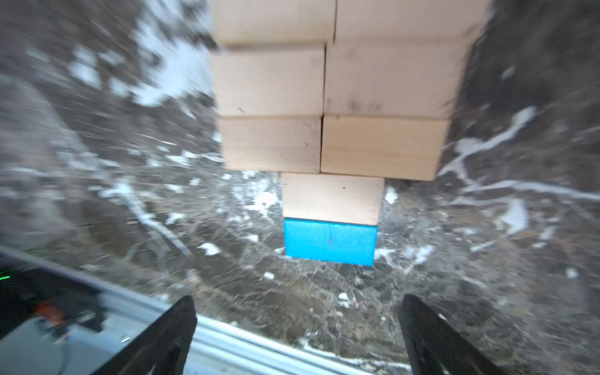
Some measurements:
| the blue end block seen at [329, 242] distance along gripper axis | 46 mm |
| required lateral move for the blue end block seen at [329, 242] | right |
